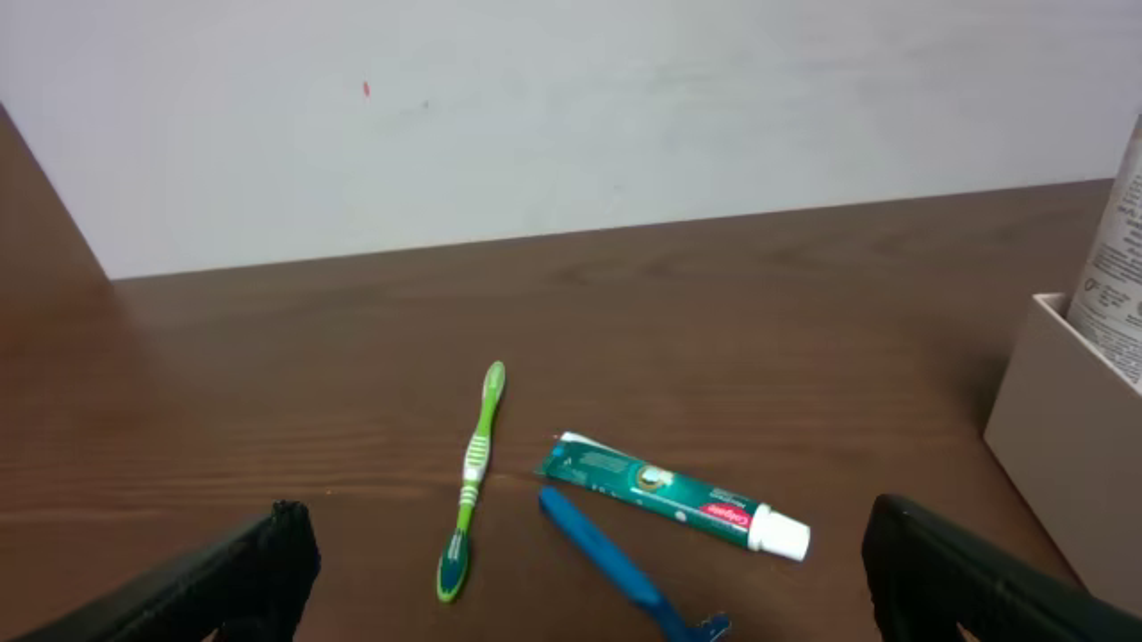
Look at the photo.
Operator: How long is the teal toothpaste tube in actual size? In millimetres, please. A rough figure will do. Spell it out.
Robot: One hundred thirty-nine millimetres.
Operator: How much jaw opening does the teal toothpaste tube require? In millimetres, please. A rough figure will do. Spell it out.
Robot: Twenty-two millimetres.
